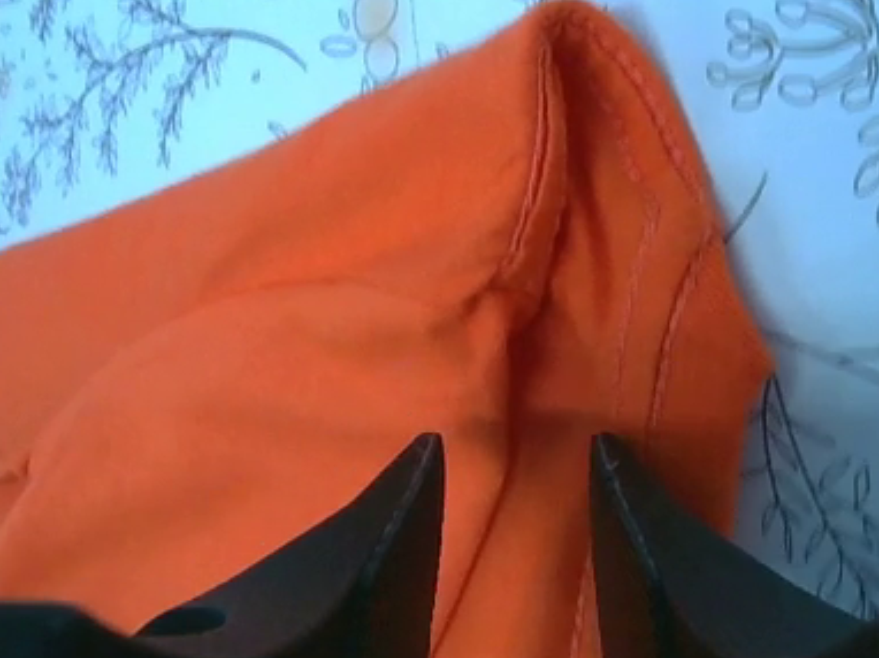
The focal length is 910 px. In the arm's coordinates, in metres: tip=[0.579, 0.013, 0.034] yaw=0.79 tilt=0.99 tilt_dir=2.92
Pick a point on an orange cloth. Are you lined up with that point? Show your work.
Orange cloth: at (111, 410)
Where the gripper would land if it went straight down: (554, 440)
Gap right in the image: about -0.137 m
Gap up in the image: about -0.008 m (as if seen from straight overhead; perspective puts the point's pixel above the landing spot)
Image right, in the arm's axes = (cos(yaw), sin(yaw)) = (cos(0.79), sin(0.79)) = (0.704, 0.710)
Image up, in the arm's axes = (-sin(yaw), cos(yaw)) = (-0.710, 0.704)
Move = gap right * image right + gap up * image up = -0.137 * (0.704, 0.710) + (-0.008) * (-0.710, 0.704) = (-0.091, -0.103) m
Target = tip + move = (0.579, 0.013) + (-0.091, -0.103) = (0.488, -0.090) m
Distance to move = sqrt((-0.091)^2 + (-0.103)^2) = 0.137 m
Lined up (within 0.02 m)? 0.137 >= 0.02, so no
